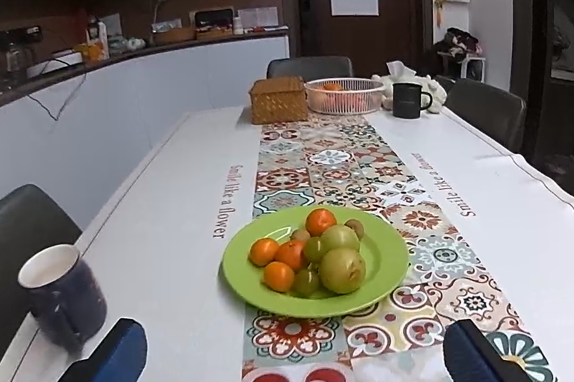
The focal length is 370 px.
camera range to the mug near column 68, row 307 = 31 centimeters
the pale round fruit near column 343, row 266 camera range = 36 centimeters
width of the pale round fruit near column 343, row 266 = 5 centimeters
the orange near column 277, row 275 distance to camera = 38 centimeters
